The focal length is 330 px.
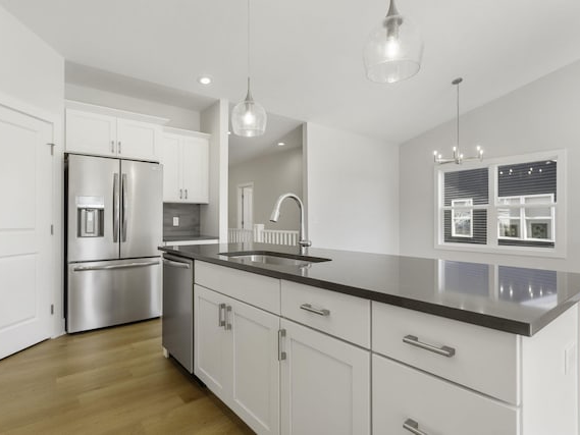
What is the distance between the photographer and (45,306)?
3023 millimetres

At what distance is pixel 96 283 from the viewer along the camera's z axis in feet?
10.8

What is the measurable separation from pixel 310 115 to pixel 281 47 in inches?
68.7

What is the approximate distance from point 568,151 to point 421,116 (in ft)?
7.34

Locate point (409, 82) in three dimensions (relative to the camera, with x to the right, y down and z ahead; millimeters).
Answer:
(1663, -1897, 4649)

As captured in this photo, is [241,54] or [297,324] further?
[241,54]

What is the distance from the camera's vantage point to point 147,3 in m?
2.76

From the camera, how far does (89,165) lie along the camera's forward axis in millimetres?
3254

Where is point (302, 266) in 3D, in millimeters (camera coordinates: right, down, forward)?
(58, 238, 1594)

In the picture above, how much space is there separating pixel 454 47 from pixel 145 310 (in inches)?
189

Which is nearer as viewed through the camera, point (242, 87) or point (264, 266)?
point (264, 266)

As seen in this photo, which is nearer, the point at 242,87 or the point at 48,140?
the point at 48,140

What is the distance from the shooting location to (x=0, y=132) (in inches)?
101

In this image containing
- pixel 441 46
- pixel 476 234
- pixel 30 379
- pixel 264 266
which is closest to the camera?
pixel 264 266

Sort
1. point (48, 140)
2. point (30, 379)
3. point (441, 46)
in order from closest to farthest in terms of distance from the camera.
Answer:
point (30, 379) < point (48, 140) < point (441, 46)

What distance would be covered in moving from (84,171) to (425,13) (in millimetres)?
3851

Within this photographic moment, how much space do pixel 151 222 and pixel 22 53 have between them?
1.89 meters

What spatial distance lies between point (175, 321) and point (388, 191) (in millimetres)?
5709

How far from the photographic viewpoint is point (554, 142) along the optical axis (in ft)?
17.5

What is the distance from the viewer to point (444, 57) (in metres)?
4.25

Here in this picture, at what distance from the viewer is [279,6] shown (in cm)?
303

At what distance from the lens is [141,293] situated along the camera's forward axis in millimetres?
3581

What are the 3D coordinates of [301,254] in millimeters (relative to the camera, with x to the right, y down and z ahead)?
(69, 233, 2087)
